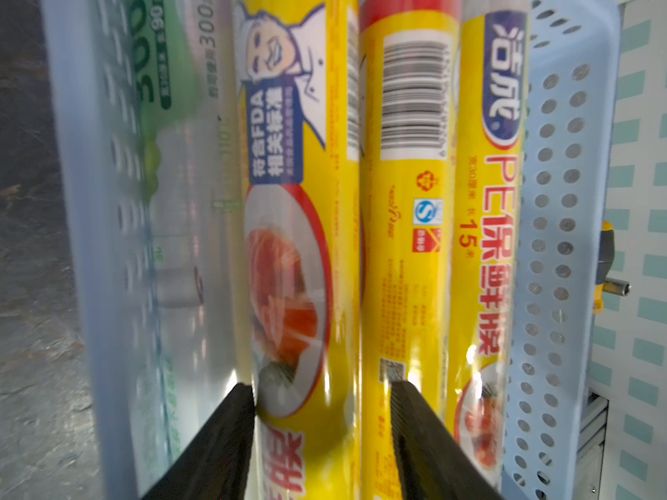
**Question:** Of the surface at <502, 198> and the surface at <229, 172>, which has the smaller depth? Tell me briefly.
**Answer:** The surface at <229, 172> is closest.

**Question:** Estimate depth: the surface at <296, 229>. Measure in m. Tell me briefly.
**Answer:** Depth: 0.084 m.

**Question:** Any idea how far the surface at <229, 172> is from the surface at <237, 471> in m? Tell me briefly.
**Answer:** Somewhere around 0.086 m.

